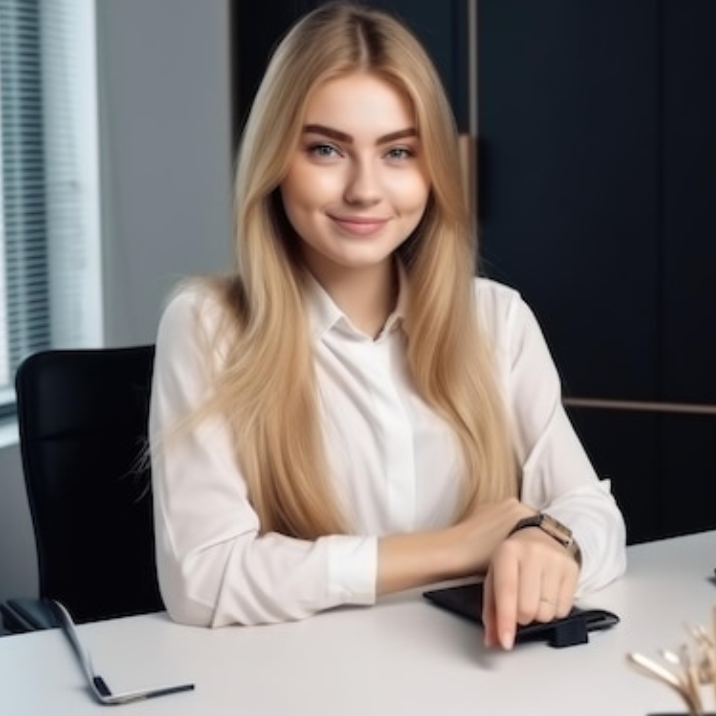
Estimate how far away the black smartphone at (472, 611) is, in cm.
135.1
